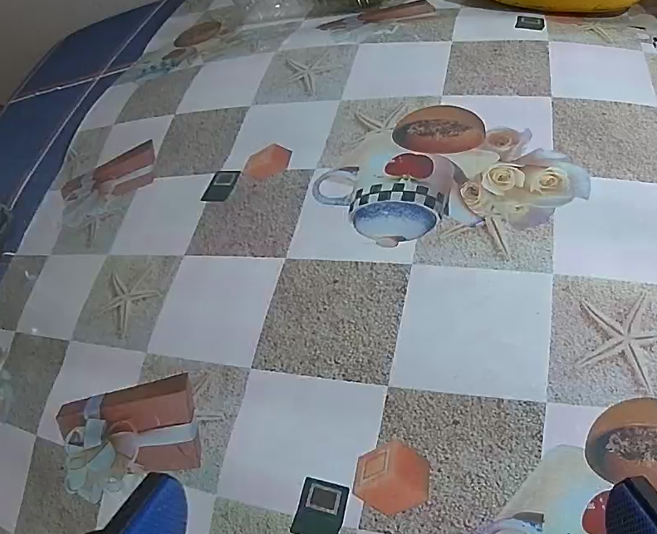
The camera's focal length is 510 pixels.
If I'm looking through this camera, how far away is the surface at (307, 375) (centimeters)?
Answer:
Around 22.3 cm.
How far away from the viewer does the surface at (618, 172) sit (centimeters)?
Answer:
Close to 23.3 cm.
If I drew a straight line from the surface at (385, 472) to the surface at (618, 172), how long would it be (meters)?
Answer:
Roughly 0.190 m.
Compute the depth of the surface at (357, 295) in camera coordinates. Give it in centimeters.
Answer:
The camera is 23.9 cm from the surface at (357, 295).
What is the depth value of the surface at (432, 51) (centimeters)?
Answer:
Looks like 32.4 cm.
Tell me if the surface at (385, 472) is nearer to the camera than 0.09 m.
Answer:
no
